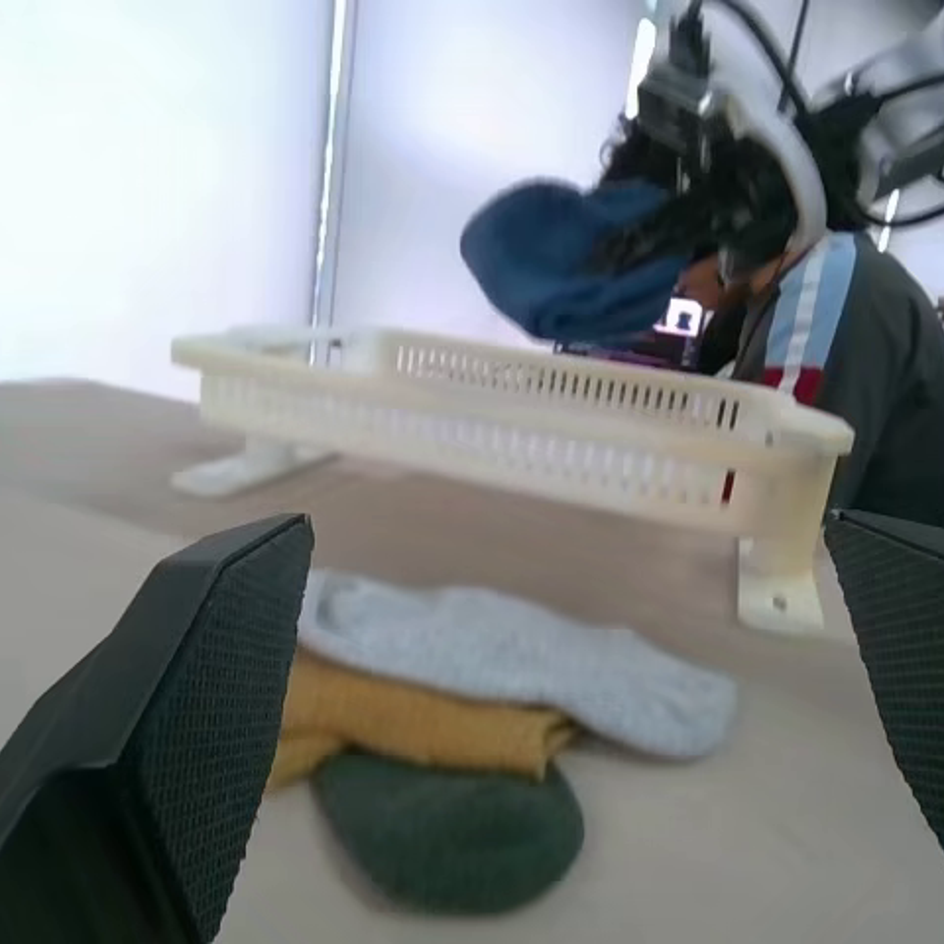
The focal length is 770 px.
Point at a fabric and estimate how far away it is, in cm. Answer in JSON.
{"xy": [447, 840], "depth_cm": 21.6}
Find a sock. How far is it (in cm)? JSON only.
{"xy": [337, 708], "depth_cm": 25.3}
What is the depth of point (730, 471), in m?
0.381
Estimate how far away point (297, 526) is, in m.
0.100
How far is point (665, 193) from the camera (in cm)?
36.7
